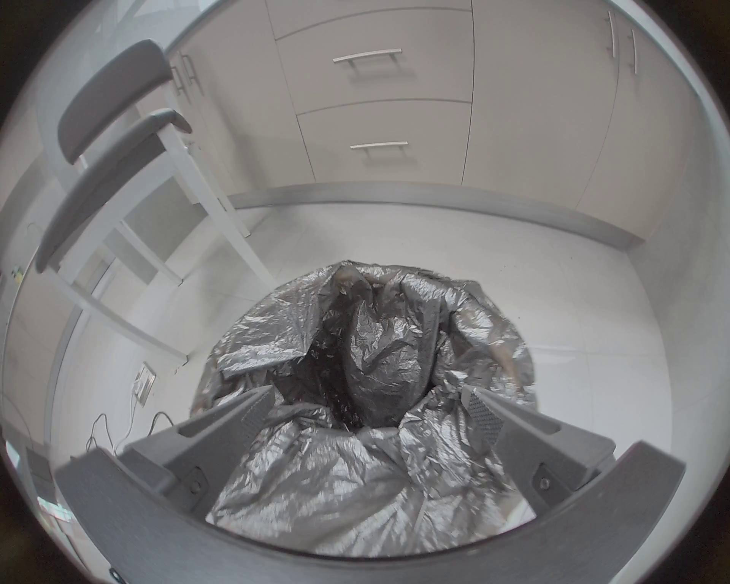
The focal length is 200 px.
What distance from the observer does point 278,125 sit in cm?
44.6

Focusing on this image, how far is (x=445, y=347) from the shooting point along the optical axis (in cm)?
13.4

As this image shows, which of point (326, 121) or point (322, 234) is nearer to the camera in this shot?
point (326, 121)

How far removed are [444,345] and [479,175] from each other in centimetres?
53.3

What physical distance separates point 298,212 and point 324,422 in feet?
2.457

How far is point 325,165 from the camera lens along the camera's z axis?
1.781 feet

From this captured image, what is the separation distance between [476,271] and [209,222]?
1207 millimetres

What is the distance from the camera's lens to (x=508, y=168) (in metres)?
0.390

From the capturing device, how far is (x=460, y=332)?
0.397 feet

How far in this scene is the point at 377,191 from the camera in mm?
628

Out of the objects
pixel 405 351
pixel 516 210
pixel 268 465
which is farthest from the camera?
pixel 516 210

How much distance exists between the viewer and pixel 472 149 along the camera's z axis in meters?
0.391

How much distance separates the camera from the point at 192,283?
0.579m

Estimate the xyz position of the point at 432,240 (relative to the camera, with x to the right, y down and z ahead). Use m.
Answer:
(0.194, -0.145, 0.526)

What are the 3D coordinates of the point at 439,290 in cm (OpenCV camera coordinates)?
(5.6, -0.1, 13.9)

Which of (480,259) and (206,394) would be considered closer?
(206,394)

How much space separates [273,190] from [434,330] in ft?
2.764

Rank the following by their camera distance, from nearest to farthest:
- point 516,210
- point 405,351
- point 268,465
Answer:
point 268,465 → point 405,351 → point 516,210

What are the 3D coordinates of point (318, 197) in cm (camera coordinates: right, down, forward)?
(-17.8, -37.3, 72.0)

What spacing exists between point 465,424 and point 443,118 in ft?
1.868

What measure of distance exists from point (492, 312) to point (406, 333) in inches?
2.56

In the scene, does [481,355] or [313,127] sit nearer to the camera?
[481,355]

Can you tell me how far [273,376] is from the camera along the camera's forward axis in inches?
6.20
